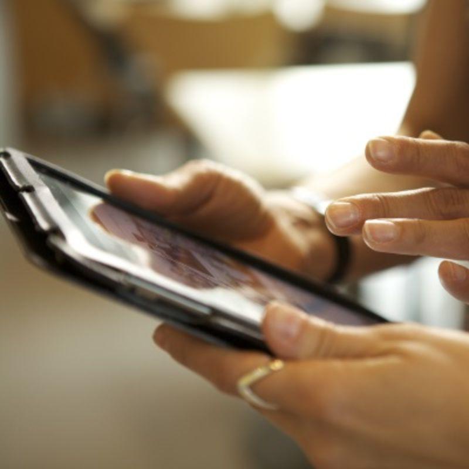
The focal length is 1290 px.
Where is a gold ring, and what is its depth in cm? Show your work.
Pixel: (253, 380)
Endpoints: (248, 403), (271, 360)
Apparent size = sqrt((271 - 248)**2 + (403 - 360)**2) = 49 px
Physical size ~ 1.8 cm
Depth = focal length * physical size / apparent size = 1290 * 1.8 / 49 = 47.4 cm
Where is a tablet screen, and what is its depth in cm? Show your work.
Pixel: (186, 260)
Endpoints: (40, 176), (375, 322)
Apparent size = sqrt((375 - 40)**2 + (322 - 176)**2) = 365 px
Physical size ~ 15.7 cm
Depth = focal length * physical size / apparent size = 1290 * 15.7 / 365 = 55.5 cm
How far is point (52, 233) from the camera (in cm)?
47.2
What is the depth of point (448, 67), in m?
0.721
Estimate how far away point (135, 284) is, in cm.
46.8
